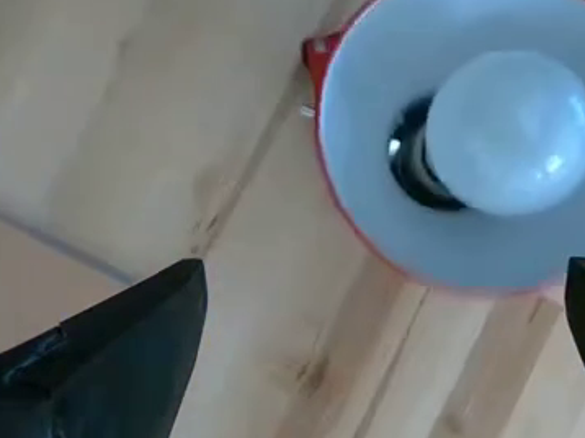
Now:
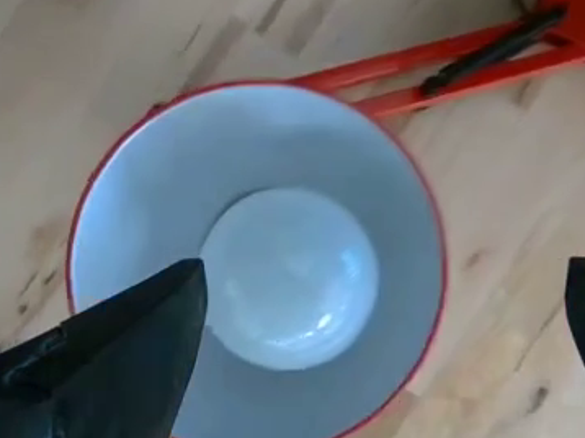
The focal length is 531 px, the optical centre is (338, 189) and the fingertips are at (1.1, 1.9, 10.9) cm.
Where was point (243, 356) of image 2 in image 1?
[472, 204]
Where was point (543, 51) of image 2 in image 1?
out of view
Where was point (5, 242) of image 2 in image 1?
[171, 190]
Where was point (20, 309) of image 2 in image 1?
[192, 250]
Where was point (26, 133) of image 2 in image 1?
[183, 85]
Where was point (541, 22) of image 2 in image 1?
out of view
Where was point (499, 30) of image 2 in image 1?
out of view
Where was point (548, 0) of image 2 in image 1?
out of view
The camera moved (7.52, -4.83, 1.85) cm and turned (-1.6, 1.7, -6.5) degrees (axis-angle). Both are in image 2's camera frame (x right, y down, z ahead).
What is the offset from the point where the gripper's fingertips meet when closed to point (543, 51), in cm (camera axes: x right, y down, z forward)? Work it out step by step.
In image 1: out of view, so can't triangulate
Depth by eye ≈ 29.4 cm
Right of the camera = (x - centre x) * depth / focal length = (543 - 338) * 29.4 / 531 = 11.4 cm
Down from the camera = (y - centre y) * depth / focal length = (51 - 189) * 29.4 / 531 = -7.6 cm
From the fingertips = (right, down, depth) - fingertips = (11.4, -7.6, 29.4) - (1.1, 1.9, 10.9) = (10.3, -9.5, 18.5) cm
Would the fingertips close on that exact spot? no
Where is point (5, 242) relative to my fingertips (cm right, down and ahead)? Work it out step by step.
In image 1: (171, 190)
Lens distortion: small
Corrected for the turn = (171, 190) rotated by (1.6, -1.7, 6.5) degrees = (155, 155)
Shift in x = 155 - 5 = 150 px
Pixels from centre = 155 - 338 = -183 px
Depth = (focal length * move right - pixels from centre * move ahead) / shift = (531 * 7.52 - (-183) * 1.85) / 150 = (3993.12 - (-338.55)) / 150 = 4331.67 / 150 = 28.9 cm
Right of the camera ≈ -18.3 cm
Down from the camera ≈ 2.9 cm
From the fingertips = (right, down, depth) - fingertips = (-18.3, 2.9, 28.9) - (1.1, 1.9, 10.9) = (-19.4, 1.0, 18.0) cm
Would the fingertips close on that exact spot? no
